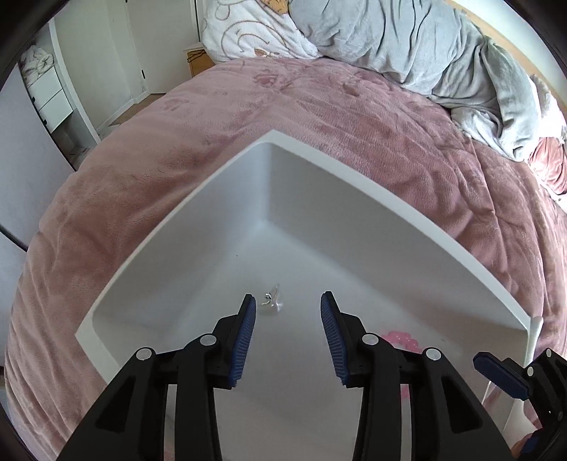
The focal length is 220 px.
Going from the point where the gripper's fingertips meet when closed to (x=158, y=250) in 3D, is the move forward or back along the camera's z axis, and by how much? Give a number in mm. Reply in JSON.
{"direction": "back", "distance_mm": 26}

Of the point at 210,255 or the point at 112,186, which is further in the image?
the point at 112,186

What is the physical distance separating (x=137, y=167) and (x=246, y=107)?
7.70 inches

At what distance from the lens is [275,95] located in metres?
0.331

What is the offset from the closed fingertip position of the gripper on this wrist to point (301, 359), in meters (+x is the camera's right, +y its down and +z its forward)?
(0.014, 0.062, 0.035)

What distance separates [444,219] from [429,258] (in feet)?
0.591

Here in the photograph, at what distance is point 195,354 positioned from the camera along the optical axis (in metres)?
0.065

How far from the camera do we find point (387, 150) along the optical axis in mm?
299

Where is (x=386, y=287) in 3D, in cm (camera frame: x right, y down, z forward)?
(9.2, 3.9, 18.2)

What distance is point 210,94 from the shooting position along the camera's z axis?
0.990ft

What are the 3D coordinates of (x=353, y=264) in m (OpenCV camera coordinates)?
(0.061, 0.018, 0.187)

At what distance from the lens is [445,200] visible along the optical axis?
0.262 metres

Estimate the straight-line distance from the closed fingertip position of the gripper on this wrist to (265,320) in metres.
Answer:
0.059

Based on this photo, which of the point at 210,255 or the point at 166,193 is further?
the point at 166,193

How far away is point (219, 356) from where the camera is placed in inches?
2.76

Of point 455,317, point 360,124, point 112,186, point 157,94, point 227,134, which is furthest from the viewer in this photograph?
point 157,94

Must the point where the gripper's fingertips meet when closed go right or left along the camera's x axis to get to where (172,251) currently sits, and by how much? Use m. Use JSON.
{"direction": "left", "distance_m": 0.066}

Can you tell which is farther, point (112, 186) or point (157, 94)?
point (157, 94)

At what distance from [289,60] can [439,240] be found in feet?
1.998

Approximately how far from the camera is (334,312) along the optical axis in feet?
0.311

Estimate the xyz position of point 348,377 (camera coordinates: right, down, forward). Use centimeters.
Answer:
(2.1, 4.5, 6.2)

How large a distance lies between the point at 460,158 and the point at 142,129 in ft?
1.896

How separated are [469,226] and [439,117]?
0.375m

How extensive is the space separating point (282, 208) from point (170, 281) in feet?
0.357

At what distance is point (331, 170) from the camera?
12.9 centimetres

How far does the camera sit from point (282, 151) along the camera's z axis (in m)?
0.137

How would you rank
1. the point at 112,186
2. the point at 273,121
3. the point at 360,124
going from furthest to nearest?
the point at 360,124 → the point at 273,121 → the point at 112,186
